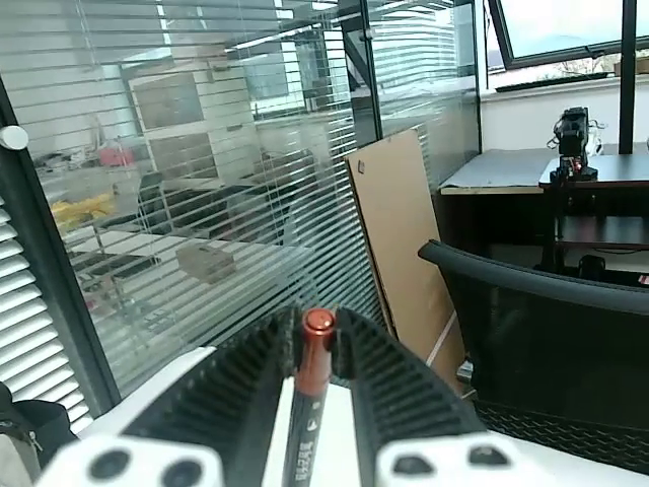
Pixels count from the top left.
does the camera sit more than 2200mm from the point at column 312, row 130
no

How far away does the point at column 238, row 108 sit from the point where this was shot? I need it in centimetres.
94.4cm

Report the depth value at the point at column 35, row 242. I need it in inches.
25.2in

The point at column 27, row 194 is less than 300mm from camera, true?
no

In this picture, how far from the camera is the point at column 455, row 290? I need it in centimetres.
65.9cm

